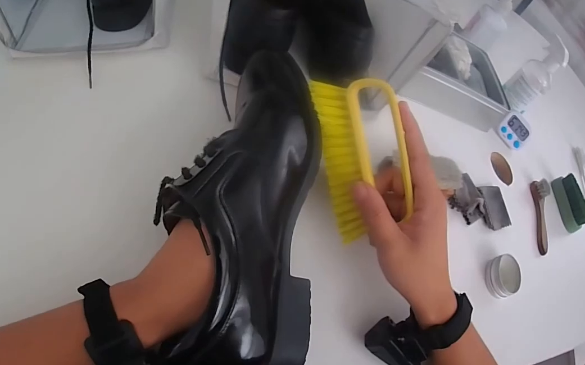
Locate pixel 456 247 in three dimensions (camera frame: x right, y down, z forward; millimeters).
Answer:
(220, 80, 413)

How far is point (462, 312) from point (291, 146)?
212 millimetres

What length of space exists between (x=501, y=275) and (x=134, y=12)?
596 mm

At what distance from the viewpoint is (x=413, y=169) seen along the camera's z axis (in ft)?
0.884

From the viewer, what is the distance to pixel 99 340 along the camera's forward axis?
0.566 feet

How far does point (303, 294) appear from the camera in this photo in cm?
24.3

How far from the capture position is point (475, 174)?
0.482 meters

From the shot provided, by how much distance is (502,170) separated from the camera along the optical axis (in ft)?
1.689

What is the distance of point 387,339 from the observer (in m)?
0.282

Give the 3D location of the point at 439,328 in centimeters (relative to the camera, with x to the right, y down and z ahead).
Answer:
(13.5, 12.4, 26.5)

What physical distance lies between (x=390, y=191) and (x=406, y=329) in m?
0.128

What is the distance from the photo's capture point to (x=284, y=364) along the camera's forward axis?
0.222 metres

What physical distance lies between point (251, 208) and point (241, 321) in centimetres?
7.9

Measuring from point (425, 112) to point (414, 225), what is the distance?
0.989 feet

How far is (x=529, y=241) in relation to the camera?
0.455 meters

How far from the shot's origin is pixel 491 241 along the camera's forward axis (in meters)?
0.423

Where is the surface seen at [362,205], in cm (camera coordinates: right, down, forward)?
(5.7, 1.8, 27.6)
